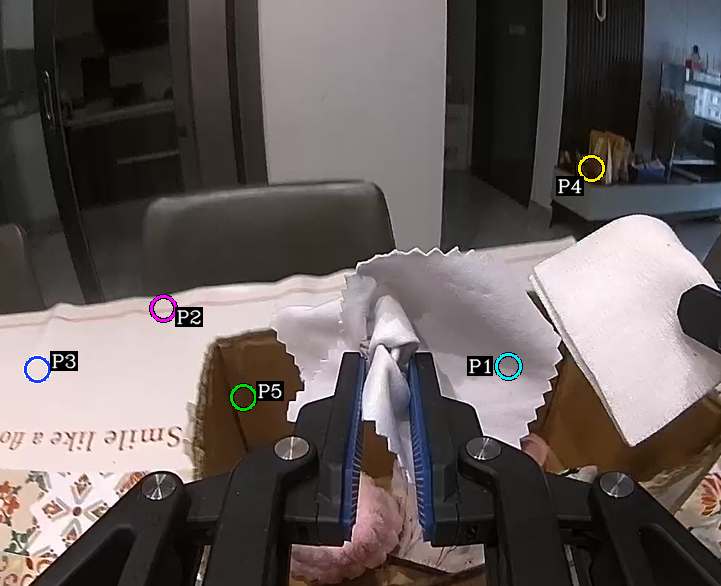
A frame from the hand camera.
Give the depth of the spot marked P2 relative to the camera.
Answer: Approximately 52.0 centimetres
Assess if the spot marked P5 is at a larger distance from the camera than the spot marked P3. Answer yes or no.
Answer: No
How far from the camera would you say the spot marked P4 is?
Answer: Approximately 208.9 centimetres
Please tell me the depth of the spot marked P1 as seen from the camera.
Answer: Approximately 11.6 centimetres
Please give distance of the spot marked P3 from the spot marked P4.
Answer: Approximately 248.0 centimetres
